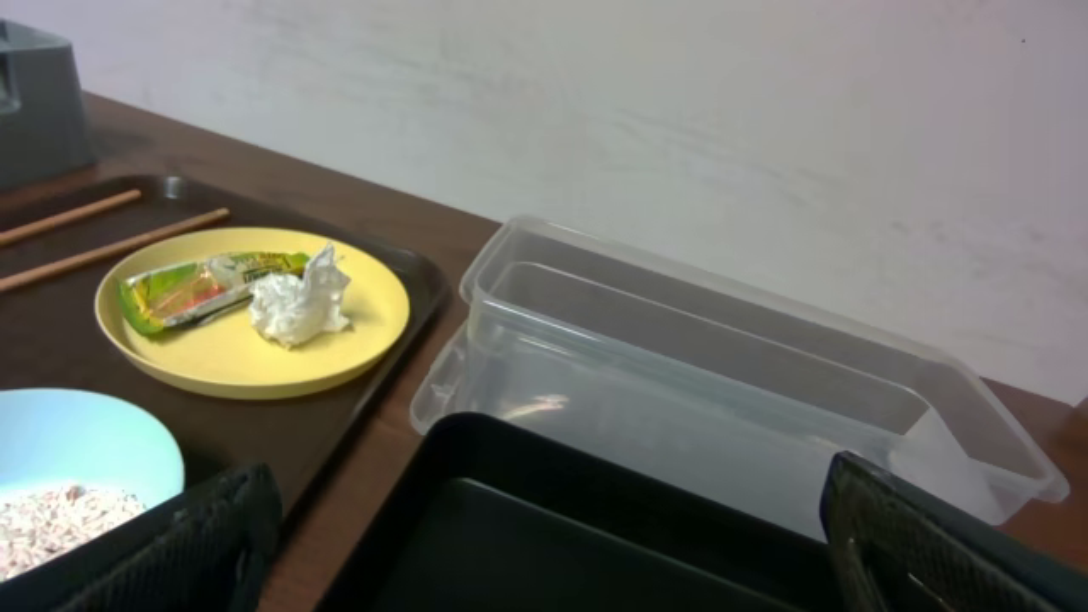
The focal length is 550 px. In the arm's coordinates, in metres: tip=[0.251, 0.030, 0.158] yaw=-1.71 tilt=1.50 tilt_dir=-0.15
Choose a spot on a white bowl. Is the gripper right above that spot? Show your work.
White bowl: pixel (80, 439)
Spot straight below the gripper: below the picture
Error right in the picture: about -0.170 m
Error up in the picture: about 0.105 m
Picture right, in the arm's axes = (cos(yaw), sin(yaw)) = (cos(-1.71), sin(-1.71)) = (-0.139, -0.990)
Picture up, in the arm's axes = (-sin(yaw), cos(yaw)) = (0.990, -0.139)
Move = error right * picture right + error up * picture up = -0.170 * (-0.139, -0.990) + 0.105 * (0.990, -0.139) = (0.128, 0.154) m
New position = tip + move = (0.251, 0.030) + (0.128, 0.154) = (0.379, 0.184) m
Distance to move = sqrt(0.128^2 + 0.154^2) = 0.200 m
Lined up (within 0.02 m)? 0.200 >= 0.02, so no
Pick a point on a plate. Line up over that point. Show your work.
Plate: pixel (213, 359)
Spot straight below the gripper: below the picture
Error right in the picture: about -0.165 m
Error up in the picture: about 0.200 m
Picture right, in the arm's axes = (cos(yaw), sin(yaw)) = (cos(-1.71), sin(-1.71)) = (-0.139, -0.990)
Picture up, in the arm's axes = (-sin(yaw), cos(yaw)) = (0.990, -0.139)
Move = error right * picture right + error up * picture up = -0.165 * (-0.139, -0.990) + 0.200 * (0.990, -0.139) = (0.221, 0.136) m
New position = tip + move = (0.251, 0.030) + (0.221, 0.136) = (0.472, 0.166) m
Distance to move = sqrt(0.221^2 + 0.136^2) = 0.259 m
Lined up to begin with (within 0.02 m)? 0.259 >= 0.02, so no
